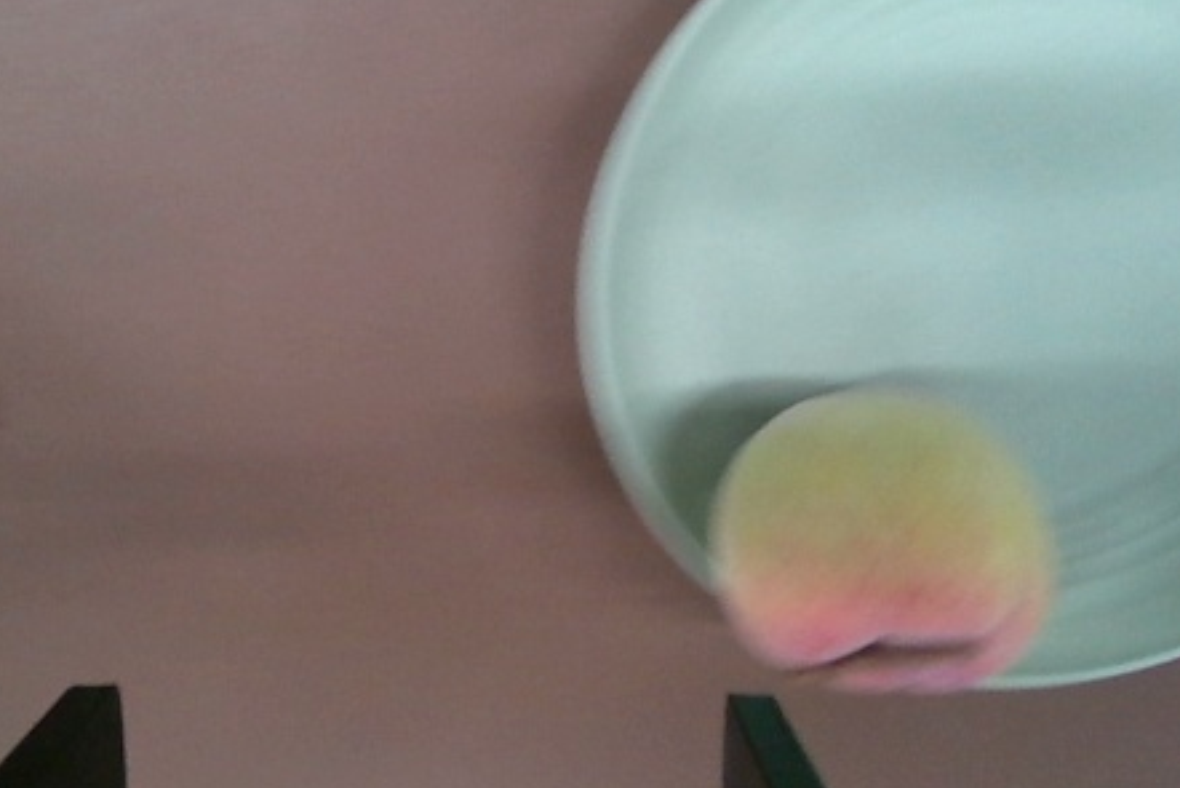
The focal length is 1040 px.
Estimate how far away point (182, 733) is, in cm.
36.5
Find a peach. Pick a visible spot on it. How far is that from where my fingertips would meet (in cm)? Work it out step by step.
Where the fingertips would meet: at (432, 714), depth ~ 16.4 cm
Peach: at (876, 535), depth ~ 23.2 cm
Forward = object depth - fingertip depth = 23.2 - 16.4 = 6.8 cm
Right of the fingertips ~ 9.6 cm
Down from the fingertips ~ -1.5 cm
Total distance = sqrt(forward**2 + right**2 + down**2) = sqrt(6.8**2 + 9.6**2 + (-1.5)**2) = 11.9 cm
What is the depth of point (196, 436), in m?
0.330
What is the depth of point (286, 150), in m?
0.299
